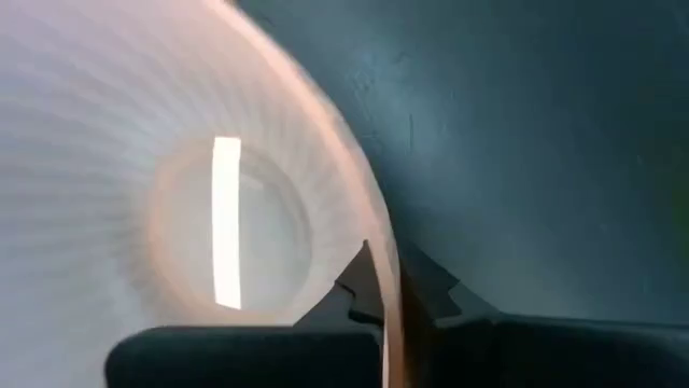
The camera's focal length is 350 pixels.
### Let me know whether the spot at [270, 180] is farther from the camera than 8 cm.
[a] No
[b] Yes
[b]

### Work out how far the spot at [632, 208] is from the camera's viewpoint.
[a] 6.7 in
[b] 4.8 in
[a]

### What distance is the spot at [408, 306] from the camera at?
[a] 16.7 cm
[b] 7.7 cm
[b]

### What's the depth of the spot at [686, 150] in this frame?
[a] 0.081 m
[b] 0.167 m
[b]

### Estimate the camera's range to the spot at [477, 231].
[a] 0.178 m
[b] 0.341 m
[a]

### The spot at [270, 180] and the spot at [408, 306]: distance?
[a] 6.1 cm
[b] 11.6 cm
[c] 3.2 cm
[b]

